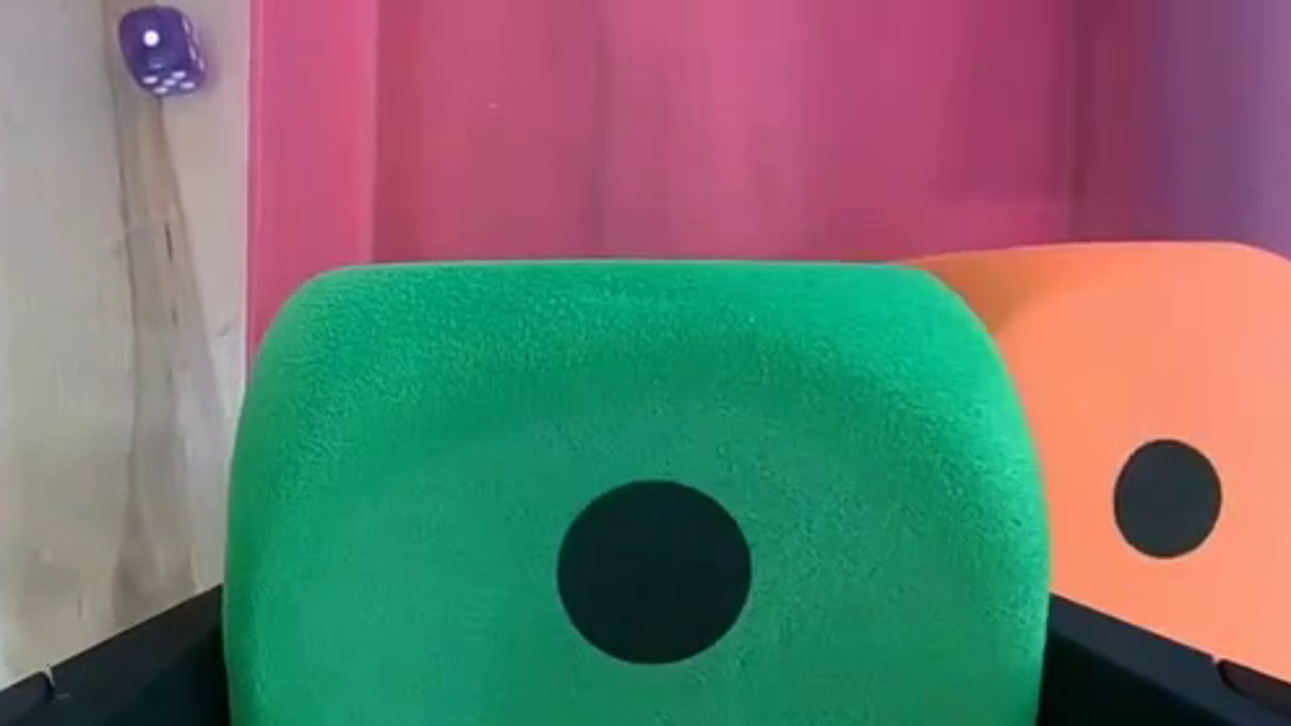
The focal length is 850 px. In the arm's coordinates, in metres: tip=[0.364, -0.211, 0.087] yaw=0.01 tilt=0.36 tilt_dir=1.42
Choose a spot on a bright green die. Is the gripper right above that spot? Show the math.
Bright green die: pixel (625, 649)
Spot straight below the gripper: (629, 610)
Gap right in the image ≈ -0.006 m
Gap up in the image ≈ 0.002 m
Image right, in the arm's axes = (cos(yaw), sin(yaw)) = (cos(0.01), sin(0.01)) = (1.000, 0.010)
Image up, in the arm's axes = (-sin(yaw), cos(yaw)) = (-0.010, 1.000)
Move = gap right × image right + gap up × image up = -0.006 × (1.000, 0.010) + 0.002 × (-0.010, 1.000) = (-0.006, 0.002) m
Goal = tip + move = (0.364, -0.211) + (-0.006, 0.002) = (0.358, -0.209) m
Length of the move = √((-0.006)² + 0.002²) = 0.006 m
Lined up (within 0.02 m)? 0.006 < 0.02, so yes
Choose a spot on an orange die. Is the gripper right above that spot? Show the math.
Orange die: pixel (1201, 495)
Spot straight below the gripper: (629, 610)
Gap right in the image ≈ 0.088 m
Gap up in the image ≈ 0.014 m
Image right, in the arm's axes = (cos(yaw), sin(yaw)) = (cos(0.01), sin(0.01)) = (1.000, 0.010)
Image up, in the arm's axes = (-sin(yaw), cos(yaw)) = (-0.010, 1.000)
Move = gap right × image right + gap up × image up = 0.088 × (1.000, 0.010) + 0.014 × (-0.010, 1.000) = (0.088, 0.015) m
Goal = tip + move = (0.364, -0.211) + (0.088, 0.015) = (0.452, -0.196) m
Length of the move = √(0.088² + 0.015²) = 0.089 m
Lined up (within 0.02 m)? 0.089 ≥ 0.02, so no
